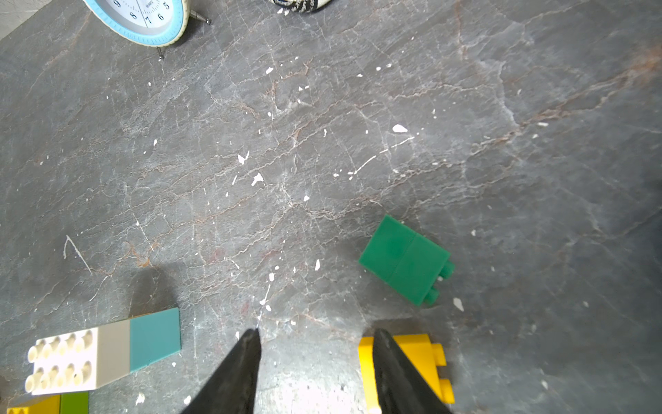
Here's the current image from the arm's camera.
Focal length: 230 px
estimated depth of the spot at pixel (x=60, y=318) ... 24.6 cm
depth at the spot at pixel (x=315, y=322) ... 15.4 cm
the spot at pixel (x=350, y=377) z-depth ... 14.2 cm
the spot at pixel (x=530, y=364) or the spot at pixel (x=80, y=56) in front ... the spot at pixel (x=530, y=364)
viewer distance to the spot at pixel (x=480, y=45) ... 14.5 cm
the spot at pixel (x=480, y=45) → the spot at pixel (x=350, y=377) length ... 20.9 cm
